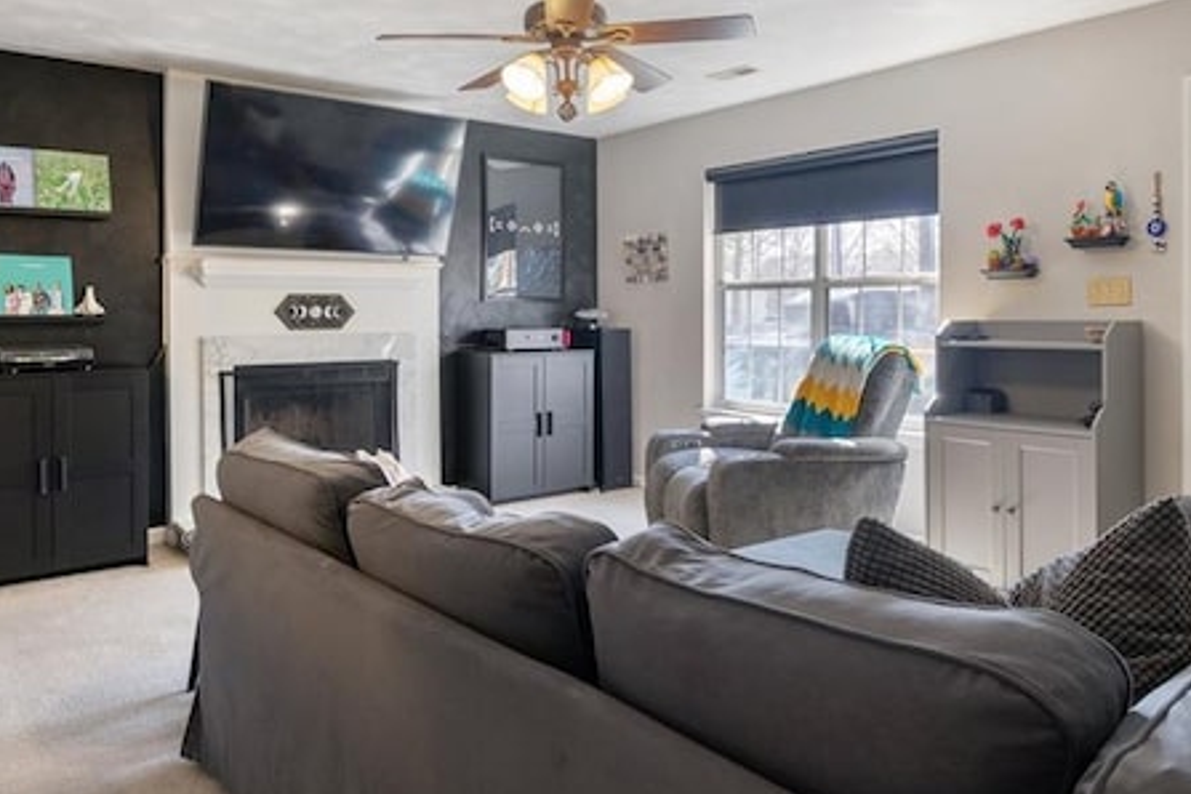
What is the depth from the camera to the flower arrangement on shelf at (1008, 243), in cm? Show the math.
Edges: (1013, 217), (1013, 275)
True size across the line of sight ≈ 27.2 cm
Size in pixels = 275 - 217 = 58 px
Focal length ≈ 910 px
Distance = focal length * true size / size in pixels = 910 * 27.2 / 58 = 426.8 cm
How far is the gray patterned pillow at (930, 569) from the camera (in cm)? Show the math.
Edges: (844, 562), (1005, 597)
True size across the line of sight ≈ 21.2 cm
Size in pixels = sqrt((1005 - 844)^2 + (597 - 562)^2) = 165 px
Distance = focal length * true size / size in pixels = 910 * 21.2 / 165 = 116.9 cm
